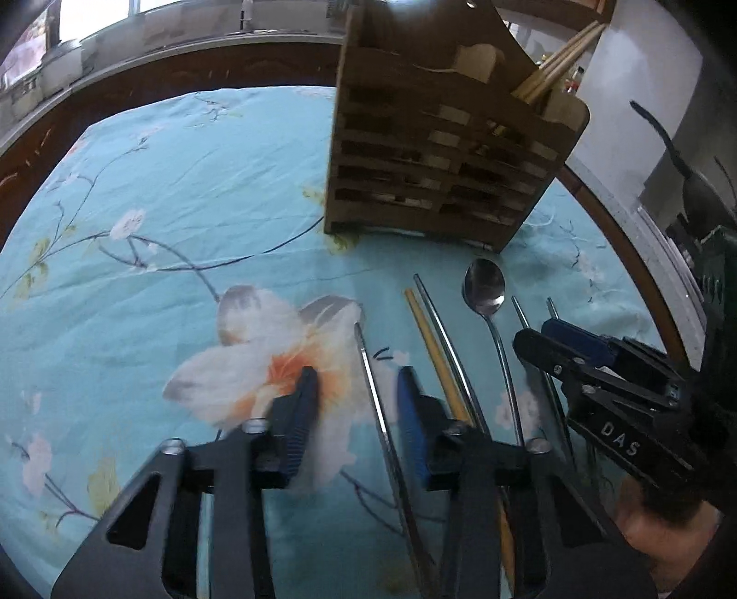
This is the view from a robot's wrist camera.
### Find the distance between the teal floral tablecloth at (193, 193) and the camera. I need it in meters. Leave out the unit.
0.177

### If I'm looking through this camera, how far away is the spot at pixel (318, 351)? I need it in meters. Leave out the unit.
0.132

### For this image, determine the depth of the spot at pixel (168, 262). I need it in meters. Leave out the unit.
0.142

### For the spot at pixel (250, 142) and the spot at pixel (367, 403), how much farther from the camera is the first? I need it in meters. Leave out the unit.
0.104

